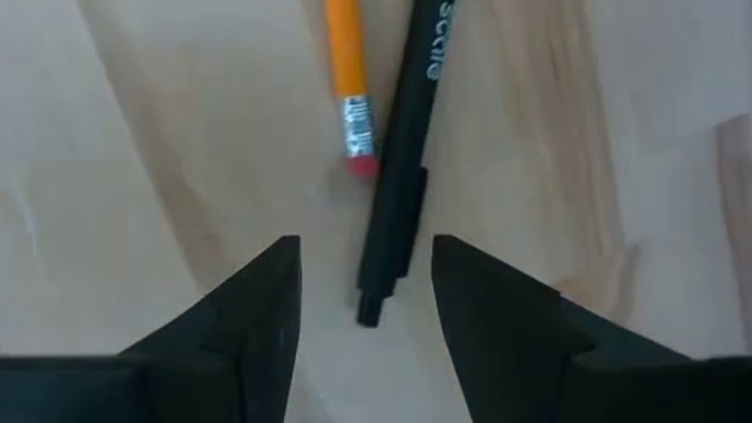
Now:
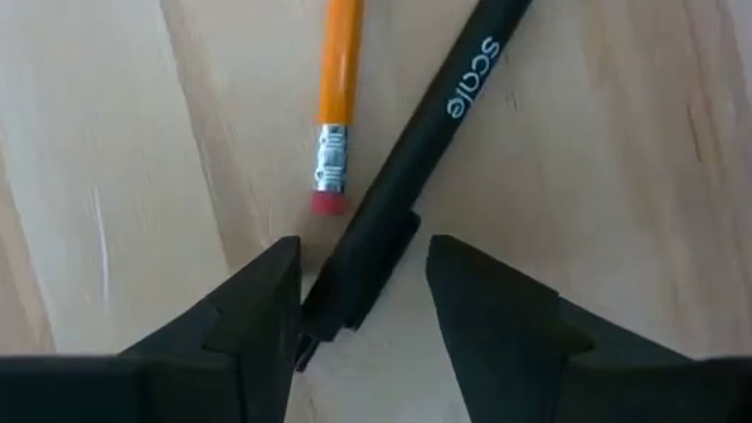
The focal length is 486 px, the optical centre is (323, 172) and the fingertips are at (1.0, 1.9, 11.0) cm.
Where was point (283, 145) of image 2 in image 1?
[213, 93]
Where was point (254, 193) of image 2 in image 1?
[186, 137]
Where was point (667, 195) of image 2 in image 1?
[535, 110]
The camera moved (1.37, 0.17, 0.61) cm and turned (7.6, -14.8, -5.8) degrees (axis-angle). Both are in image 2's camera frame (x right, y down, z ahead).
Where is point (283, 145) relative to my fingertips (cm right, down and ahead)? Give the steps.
In image 1: (213, 93)
Lens distortion: small
Without the rotation = (213, 93) rotated by (-7.6, 14.8, 5.8) degrees = (346, 155)
Parallax in x = 346 - 283 = 63 px
Pixels from centre = 346 - 323 = 23 px
Depth = (focal length * move right - pixels from centre * move ahead) / parallax = (486 * 1.37 - 23 * 0.61) / 63 = (665.82 - 14.03) / 63 = 651.79 / 63 = 10.3 cm
Right of the camera = (x - centre x) * depth / focal length = (283 - 323) * 10.3 / 486 = -0.8 cm
Down from the camera = (y - centre y) * depth / focal length = (145 - 172) * 10.3 / 486 = -0.6 cm
Offset = (right, down, depth) - fingertips = (-0.8, -0.6, 10.3) - (1.0, 1.9, 11.0) = (-1.8, -2.5, -0.7) cm
Would the fingertips close on that exact spot? no
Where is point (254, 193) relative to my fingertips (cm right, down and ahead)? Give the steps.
In image 1: (186, 137)
Lens distortion: small
Without the rotation = (186, 137) rotated by (-7.6, 14.8, 5.8) degrees = (316, 195)
Parallax in x = 316 - 254 = 62 px
Pixels from centre = 316 - 323 = -7 px
Depth = (focal length * move right - pixels from centre * move ahead) / parallax = (486 * 1.37 - (-7) * 0.61) / 62 = (665.82 - (-4.27)) / 62 = 670.09 / 62 = 10.8 cm
Right of the camera = (x - centre x) * depth / focal length = (254 - 323) * 10.8 / 486 = -1.5 cm
Down from the camera = (y - centre y) * depth / focal length = (193 - 172) * 10.8 / 486 = 0.5 cm
Offset = (right, down, depth) - fingertips = (-1.5, 0.5, 10.8) - (1.0, 1.9, 11.0) = (-2.5, -1.4, -0.2) cm
Would the fingertips close on that exact spot? maybe
